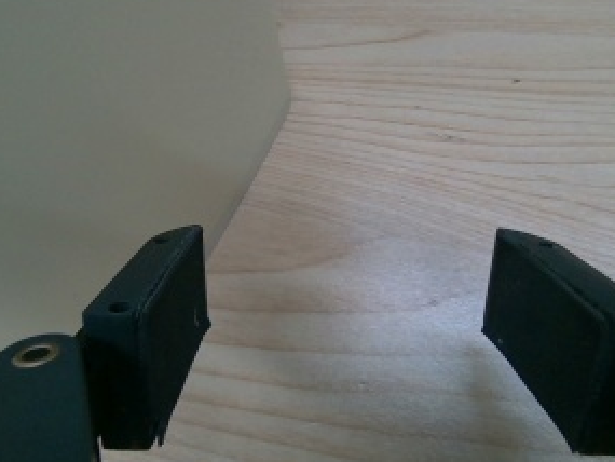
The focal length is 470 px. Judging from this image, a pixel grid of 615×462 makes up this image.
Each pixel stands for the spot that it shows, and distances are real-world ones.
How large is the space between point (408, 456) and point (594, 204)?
0.286 ft

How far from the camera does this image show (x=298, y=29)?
201mm

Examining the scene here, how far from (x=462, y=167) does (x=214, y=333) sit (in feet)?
0.300

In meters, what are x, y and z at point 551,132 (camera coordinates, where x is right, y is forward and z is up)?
(0.078, 0.149, 0.031)

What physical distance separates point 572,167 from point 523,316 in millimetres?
77

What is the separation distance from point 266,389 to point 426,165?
0.085 m

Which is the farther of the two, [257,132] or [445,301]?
[257,132]

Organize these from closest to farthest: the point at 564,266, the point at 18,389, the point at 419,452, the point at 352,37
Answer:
the point at 18,389, the point at 564,266, the point at 419,452, the point at 352,37

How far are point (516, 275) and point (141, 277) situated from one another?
0.067 meters

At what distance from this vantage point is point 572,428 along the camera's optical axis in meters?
0.073

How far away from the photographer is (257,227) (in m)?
0.151

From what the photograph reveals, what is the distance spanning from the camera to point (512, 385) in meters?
0.113

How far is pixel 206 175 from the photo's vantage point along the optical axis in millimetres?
121

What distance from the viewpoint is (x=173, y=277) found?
0.078 meters

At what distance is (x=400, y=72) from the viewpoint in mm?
176

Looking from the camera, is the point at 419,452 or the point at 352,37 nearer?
the point at 419,452

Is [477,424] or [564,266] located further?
[477,424]

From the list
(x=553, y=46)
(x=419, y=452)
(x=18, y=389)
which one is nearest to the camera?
(x=18, y=389)

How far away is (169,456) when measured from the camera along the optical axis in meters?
0.119

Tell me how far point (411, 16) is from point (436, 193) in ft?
0.296

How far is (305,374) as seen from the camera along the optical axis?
12.3 cm

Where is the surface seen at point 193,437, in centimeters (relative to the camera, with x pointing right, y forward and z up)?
(-2.9, 12.0, -5.3)

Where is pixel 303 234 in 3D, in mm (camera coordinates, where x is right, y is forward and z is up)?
(-1, 146, -1)
